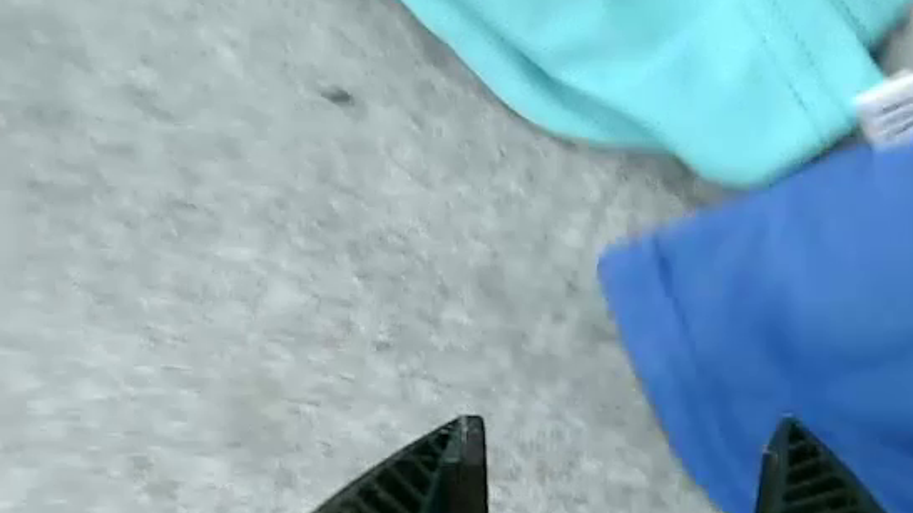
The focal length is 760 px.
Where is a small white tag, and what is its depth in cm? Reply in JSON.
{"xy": [900, 111], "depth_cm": 18.0}
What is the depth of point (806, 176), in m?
0.187
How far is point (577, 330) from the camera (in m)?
0.199
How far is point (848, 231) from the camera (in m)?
0.185
